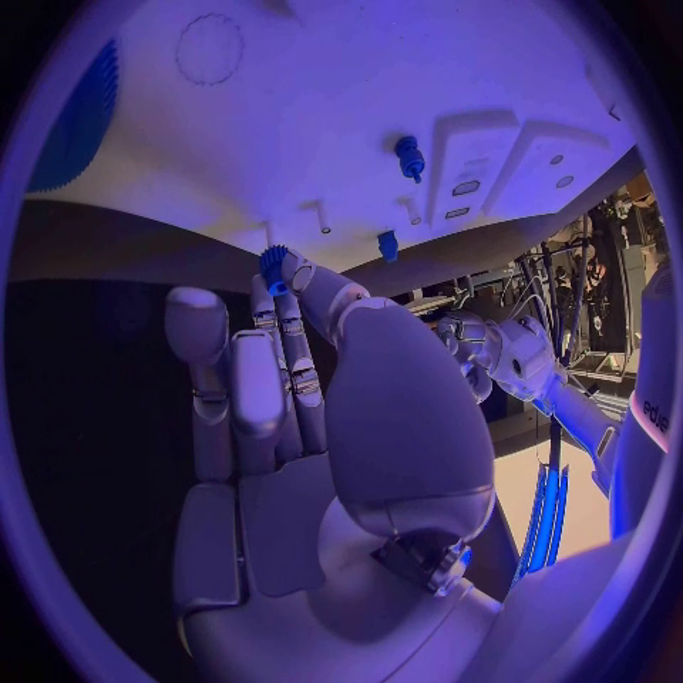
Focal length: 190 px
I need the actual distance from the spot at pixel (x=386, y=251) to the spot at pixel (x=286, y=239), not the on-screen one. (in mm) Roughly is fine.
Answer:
101 mm.
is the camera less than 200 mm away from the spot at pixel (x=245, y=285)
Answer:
No.
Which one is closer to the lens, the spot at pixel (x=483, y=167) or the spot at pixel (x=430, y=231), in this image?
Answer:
The spot at pixel (x=483, y=167).
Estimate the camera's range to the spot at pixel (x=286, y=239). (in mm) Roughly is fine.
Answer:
159 mm.
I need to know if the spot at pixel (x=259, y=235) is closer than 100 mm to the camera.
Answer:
No.
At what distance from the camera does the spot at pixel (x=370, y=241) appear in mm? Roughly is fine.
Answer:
202 mm.
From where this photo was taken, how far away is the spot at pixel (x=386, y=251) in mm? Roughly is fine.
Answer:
189 mm.
